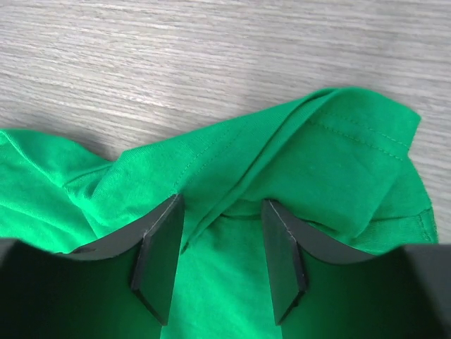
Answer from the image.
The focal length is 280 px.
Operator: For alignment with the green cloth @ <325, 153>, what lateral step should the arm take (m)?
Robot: 0.051m right, more or less.
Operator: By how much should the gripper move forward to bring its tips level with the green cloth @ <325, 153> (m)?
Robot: 0.011m forward.
